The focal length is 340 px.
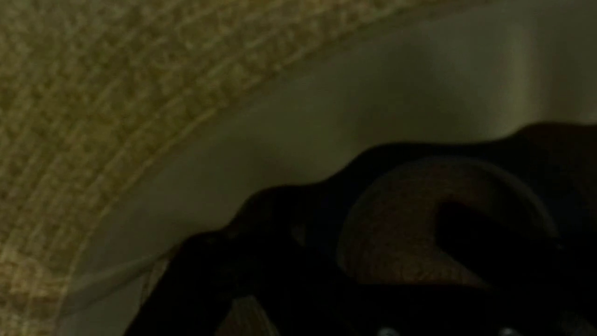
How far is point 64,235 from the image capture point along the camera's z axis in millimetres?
79
